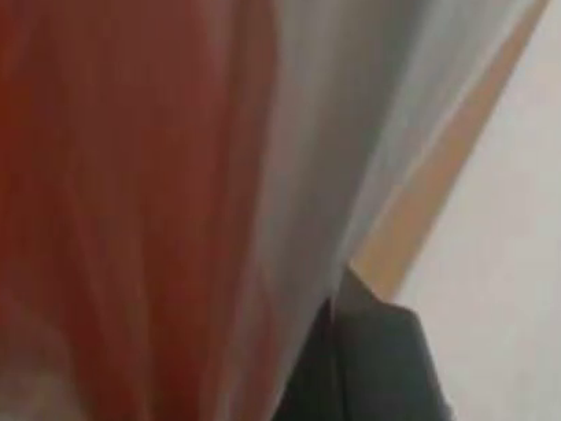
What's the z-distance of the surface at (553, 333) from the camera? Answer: ~0.593 m
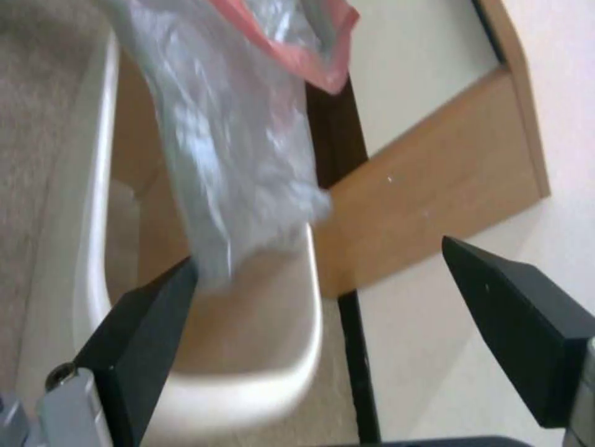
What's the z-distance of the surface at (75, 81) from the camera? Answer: ~0.417 m
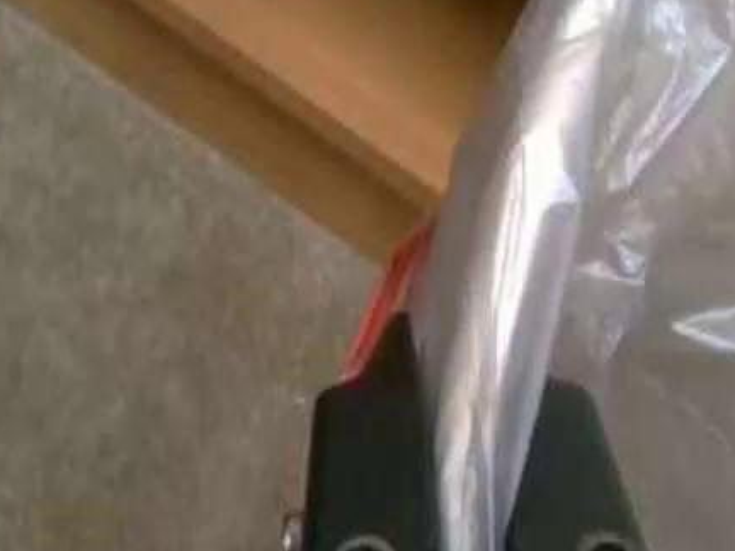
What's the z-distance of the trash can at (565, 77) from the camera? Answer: ~0.118 m
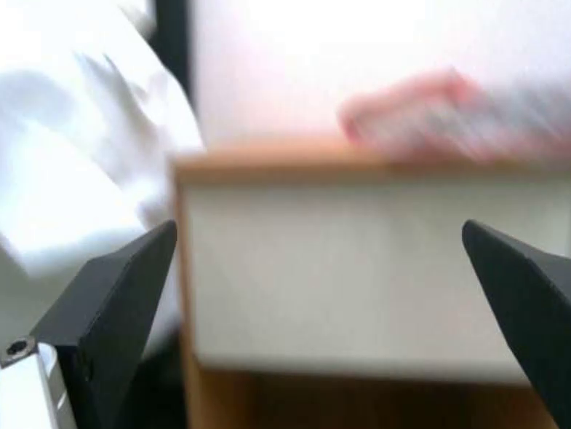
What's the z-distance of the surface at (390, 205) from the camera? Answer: ~0.320 m
